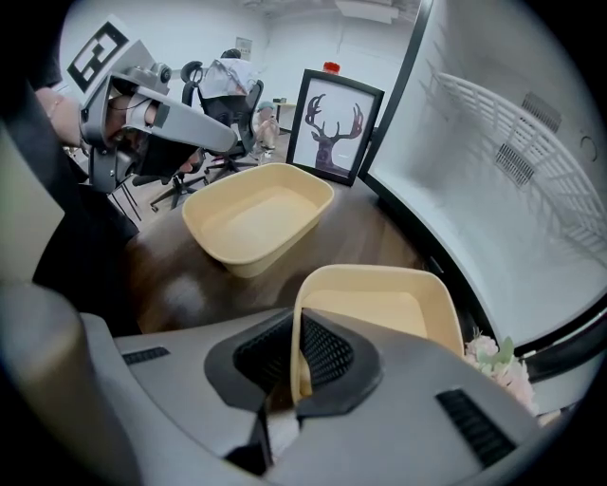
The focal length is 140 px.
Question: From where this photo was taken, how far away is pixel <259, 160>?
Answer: approximately 1933 millimetres

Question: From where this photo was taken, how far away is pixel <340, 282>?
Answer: approximately 131 millimetres

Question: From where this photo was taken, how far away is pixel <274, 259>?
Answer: approximately 152 millimetres

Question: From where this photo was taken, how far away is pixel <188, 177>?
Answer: approximately 1295 millimetres

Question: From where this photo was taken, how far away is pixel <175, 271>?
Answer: approximately 123 millimetres

